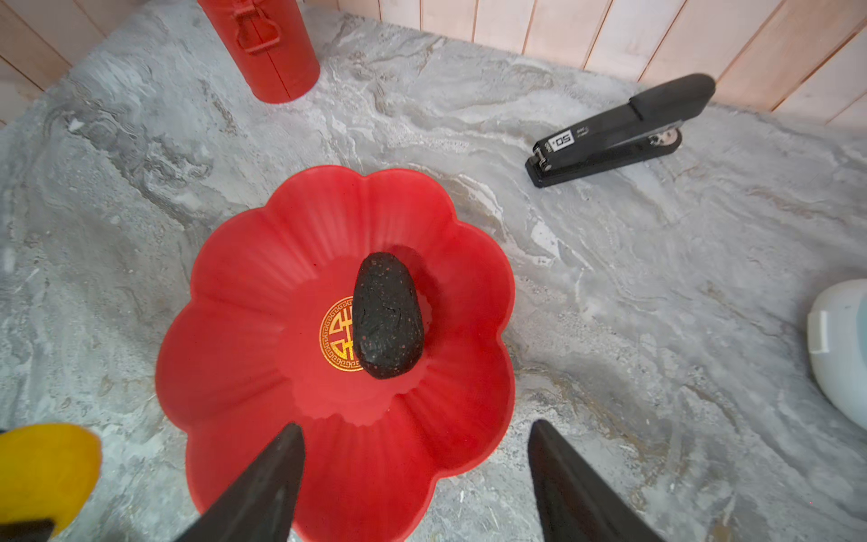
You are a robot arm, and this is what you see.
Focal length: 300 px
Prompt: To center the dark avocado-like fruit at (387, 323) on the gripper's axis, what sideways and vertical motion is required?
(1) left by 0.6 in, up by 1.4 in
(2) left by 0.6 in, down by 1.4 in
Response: (2) left by 0.6 in, down by 1.4 in

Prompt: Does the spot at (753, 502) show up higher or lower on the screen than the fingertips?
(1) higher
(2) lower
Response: (2) lower

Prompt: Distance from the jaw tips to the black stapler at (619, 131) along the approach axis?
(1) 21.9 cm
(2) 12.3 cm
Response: (1) 21.9 cm

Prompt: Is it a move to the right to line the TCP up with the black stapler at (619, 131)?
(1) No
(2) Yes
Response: (2) Yes

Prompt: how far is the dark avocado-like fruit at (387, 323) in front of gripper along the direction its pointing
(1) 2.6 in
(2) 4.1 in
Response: (2) 4.1 in

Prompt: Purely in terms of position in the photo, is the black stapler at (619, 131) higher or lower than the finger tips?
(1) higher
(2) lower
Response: (1) higher

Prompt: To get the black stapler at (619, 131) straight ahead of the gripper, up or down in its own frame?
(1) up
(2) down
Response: (1) up

